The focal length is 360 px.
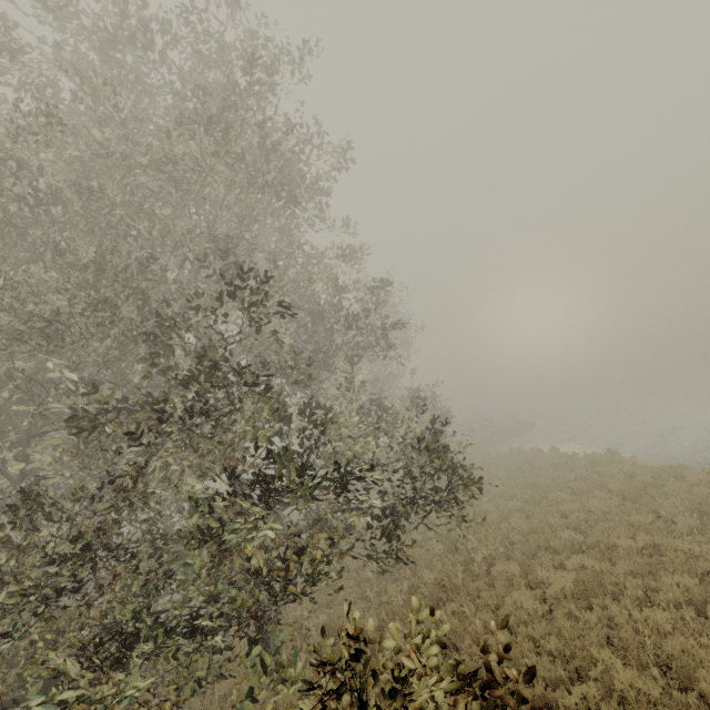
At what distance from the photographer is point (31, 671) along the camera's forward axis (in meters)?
4.24

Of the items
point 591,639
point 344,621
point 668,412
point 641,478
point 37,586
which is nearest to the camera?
point 37,586

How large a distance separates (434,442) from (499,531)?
7.58 m

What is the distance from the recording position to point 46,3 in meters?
6.29

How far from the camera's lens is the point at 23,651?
4164 millimetres

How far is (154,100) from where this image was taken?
8.52 metres

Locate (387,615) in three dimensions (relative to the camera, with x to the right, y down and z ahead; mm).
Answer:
(830, 6601, 9008)

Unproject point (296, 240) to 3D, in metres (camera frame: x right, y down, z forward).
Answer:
(-1.75, -3.44, 10.65)

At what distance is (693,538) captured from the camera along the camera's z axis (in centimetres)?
866

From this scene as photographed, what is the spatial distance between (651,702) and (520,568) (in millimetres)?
5061

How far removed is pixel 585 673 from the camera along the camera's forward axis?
5.98 metres

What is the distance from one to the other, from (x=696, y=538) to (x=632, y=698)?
5453 mm

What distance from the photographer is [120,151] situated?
21.5 ft

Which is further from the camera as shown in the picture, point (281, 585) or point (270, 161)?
point (270, 161)

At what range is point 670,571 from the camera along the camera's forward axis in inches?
296

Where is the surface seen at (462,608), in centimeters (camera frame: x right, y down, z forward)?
(250, 592, 830)

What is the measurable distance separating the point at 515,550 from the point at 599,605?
269 centimetres

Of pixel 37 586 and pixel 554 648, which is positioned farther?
pixel 554 648

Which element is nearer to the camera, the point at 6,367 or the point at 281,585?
the point at 281,585

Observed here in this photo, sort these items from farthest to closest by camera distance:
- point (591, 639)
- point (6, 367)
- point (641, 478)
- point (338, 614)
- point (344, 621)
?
point (641, 478), point (338, 614), point (344, 621), point (591, 639), point (6, 367)

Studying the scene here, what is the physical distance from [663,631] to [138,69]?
15.6m
